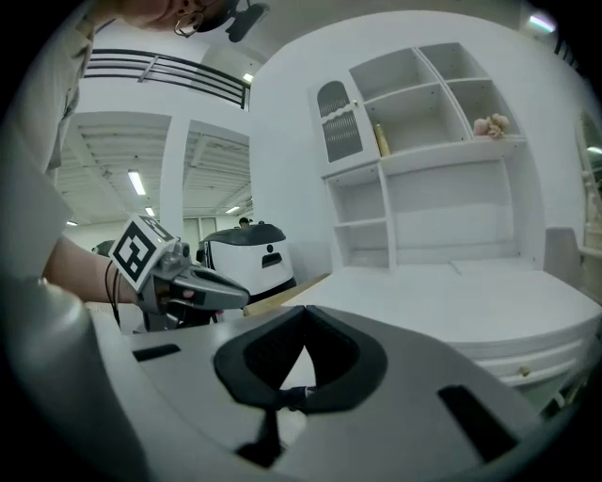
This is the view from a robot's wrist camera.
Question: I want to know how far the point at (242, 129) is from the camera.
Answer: roughly 1495 mm

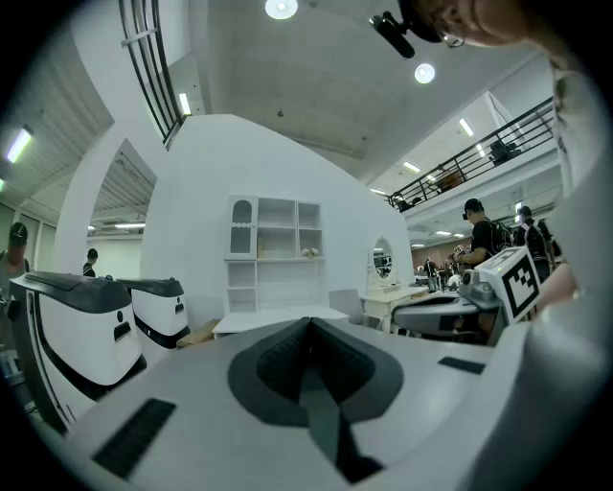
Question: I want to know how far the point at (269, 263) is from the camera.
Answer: roughly 1525 mm

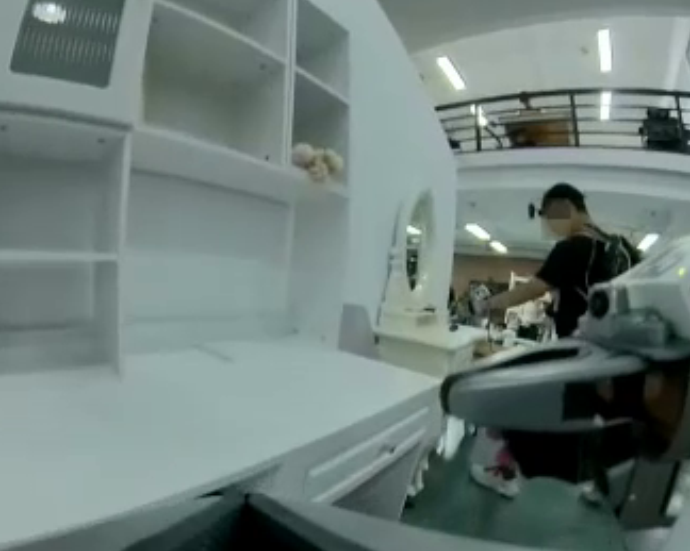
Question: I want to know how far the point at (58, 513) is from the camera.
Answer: roughly 158 mm

